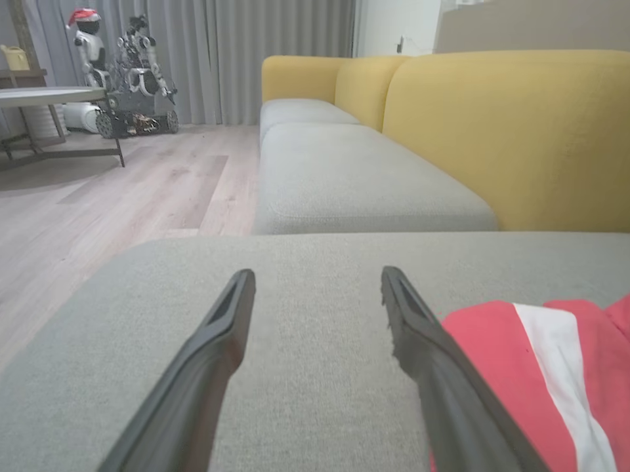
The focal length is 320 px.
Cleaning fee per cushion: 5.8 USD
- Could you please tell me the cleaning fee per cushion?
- The cleaning fee is 5.8 USD per cushion.
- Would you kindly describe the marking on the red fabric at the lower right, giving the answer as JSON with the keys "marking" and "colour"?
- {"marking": "stripe", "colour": "white"}
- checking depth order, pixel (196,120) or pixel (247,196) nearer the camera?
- Pixel (247,196).
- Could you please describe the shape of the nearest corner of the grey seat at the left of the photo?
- The corner is rounded.
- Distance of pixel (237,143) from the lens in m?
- ~2.74 meters.
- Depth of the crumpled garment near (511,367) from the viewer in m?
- ~0.21 meters.
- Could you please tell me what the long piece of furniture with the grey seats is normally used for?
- It is normally used for sitting or lounging on.
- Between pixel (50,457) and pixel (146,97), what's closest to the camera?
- Pixel (50,457).
